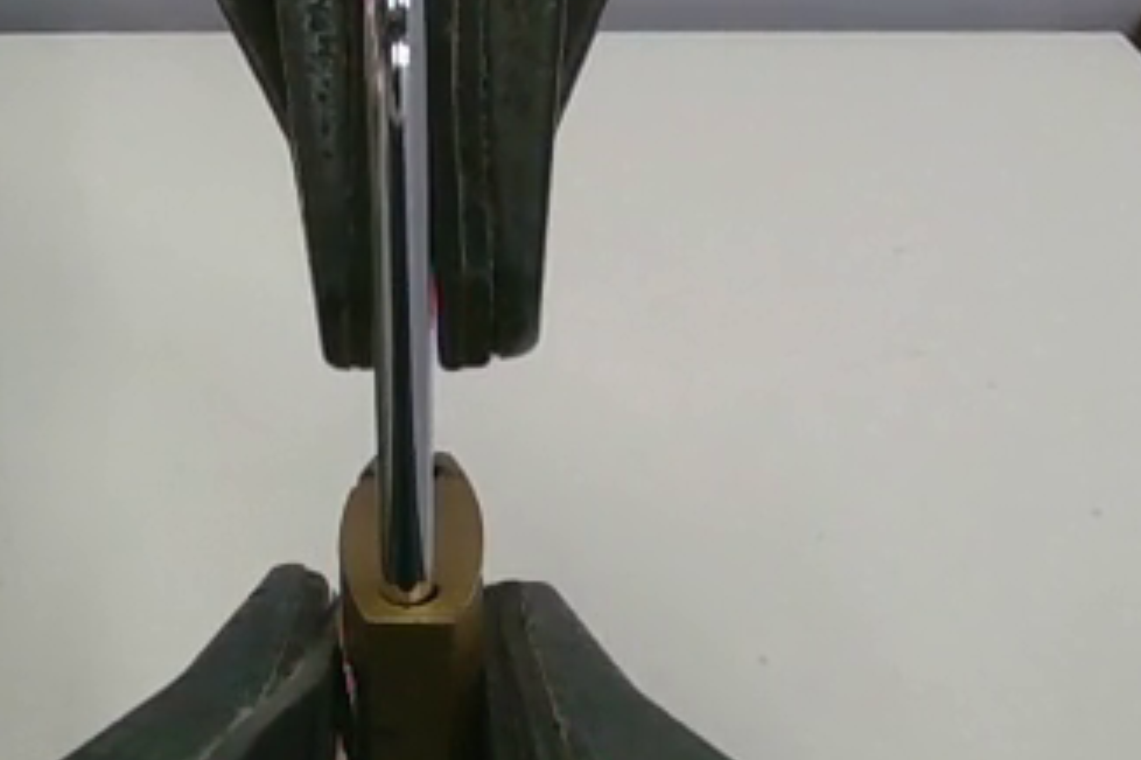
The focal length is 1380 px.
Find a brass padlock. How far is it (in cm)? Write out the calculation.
Pixel: (411, 649)
Edges: (348, 663), (481, 663)
Size in pixels = 481 - 348 = 133 px
Actual size ≈ 1.2 cm
Depth = focal length × actual size / size in pixels = 1380 × 1.2 / 133 = 12.5 cm
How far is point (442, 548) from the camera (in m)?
0.12
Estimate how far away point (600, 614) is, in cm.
49.8
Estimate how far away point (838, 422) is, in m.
0.58
